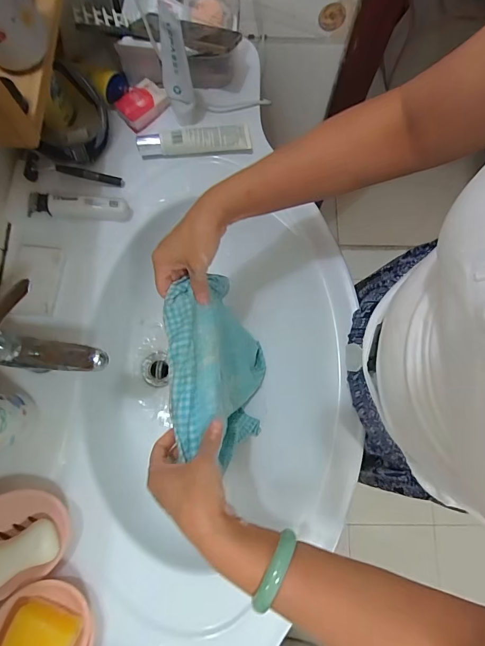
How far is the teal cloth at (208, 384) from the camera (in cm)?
51.9
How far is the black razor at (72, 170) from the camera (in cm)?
56.9
